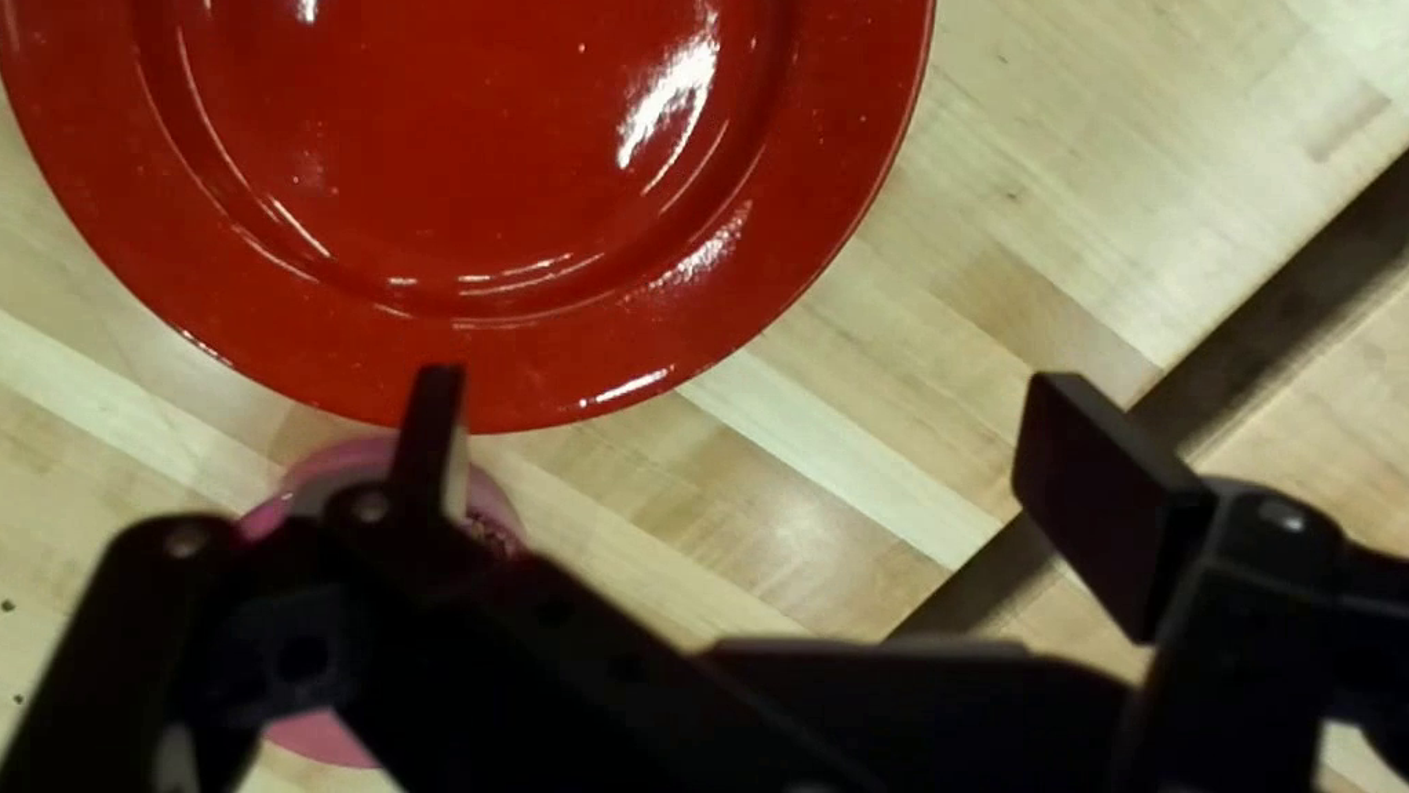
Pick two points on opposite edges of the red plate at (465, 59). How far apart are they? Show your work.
Real span: about 25.7 cm
Opposite edges: (18, 115), (907, 115)
Span in the image = 907 - 18 = 889 px
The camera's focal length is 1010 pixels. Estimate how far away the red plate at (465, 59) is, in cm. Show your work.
Depth = focal length * real span / span in the image = 1010 * 25.7 / 889 = 29.2 cm
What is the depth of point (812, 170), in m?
0.306
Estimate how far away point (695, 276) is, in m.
0.322
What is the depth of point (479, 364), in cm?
33.1
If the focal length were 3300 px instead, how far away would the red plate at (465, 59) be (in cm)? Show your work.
Depth = focal length * real span / span in the image = 3300 * 25.7 / 889 = 95.4 cm
